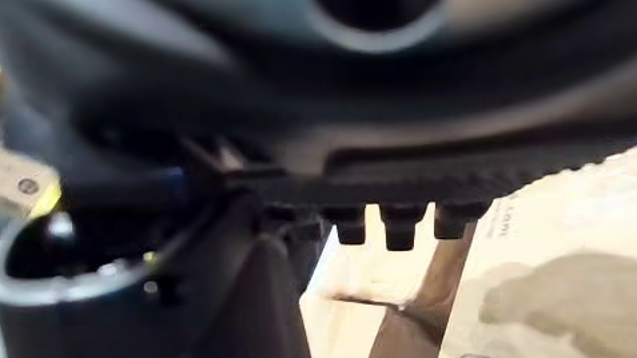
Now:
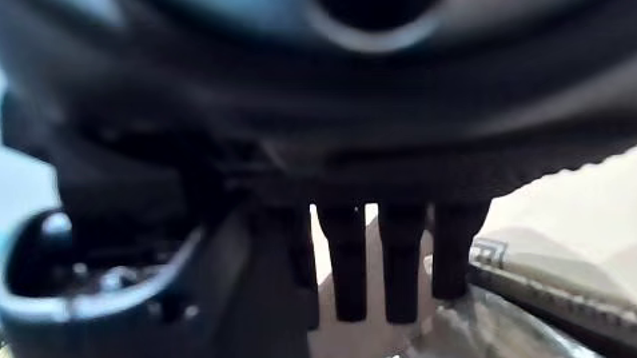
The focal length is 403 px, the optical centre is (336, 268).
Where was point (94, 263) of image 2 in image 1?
on the gripper
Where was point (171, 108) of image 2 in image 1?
on the gripper
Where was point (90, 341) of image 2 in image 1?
on the gripper
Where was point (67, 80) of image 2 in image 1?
on the gripper
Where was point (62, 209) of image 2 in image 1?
on the gripper
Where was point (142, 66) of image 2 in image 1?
on the gripper
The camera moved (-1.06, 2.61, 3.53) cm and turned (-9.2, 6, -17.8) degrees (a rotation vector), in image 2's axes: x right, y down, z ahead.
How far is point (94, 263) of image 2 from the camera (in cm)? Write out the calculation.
Match in image 1: it moves with the camera, so can't triangulate
Depth by eye ~ 5.4 cm
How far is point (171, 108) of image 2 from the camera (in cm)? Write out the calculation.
Match in image 1: it moves with the camera, so can't triangulate
Depth by eye ~ 4.9 cm
